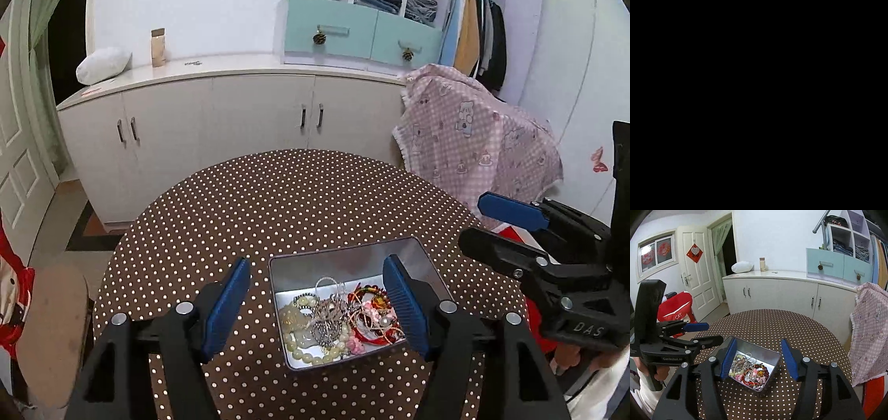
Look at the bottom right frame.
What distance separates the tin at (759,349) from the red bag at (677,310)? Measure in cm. The tin at (759,349) and the red bag at (677,310) are 98.3 cm apart.
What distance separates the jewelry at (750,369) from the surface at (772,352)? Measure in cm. The jewelry at (750,369) and the surface at (772,352) are 8.4 cm apart.
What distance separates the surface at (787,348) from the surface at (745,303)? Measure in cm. The surface at (787,348) and the surface at (745,303) are 116.5 cm apart.
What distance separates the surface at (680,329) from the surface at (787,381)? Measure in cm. The surface at (680,329) and the surface at (787,381) are 25.9 cm apart.
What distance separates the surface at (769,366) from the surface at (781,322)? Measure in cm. The surface at (769,366) and the surface at (781,322) are 19.5 cm apart.
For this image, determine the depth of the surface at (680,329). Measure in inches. In this image, the depth of the surface at (680,329) is roughly 5.9 in.
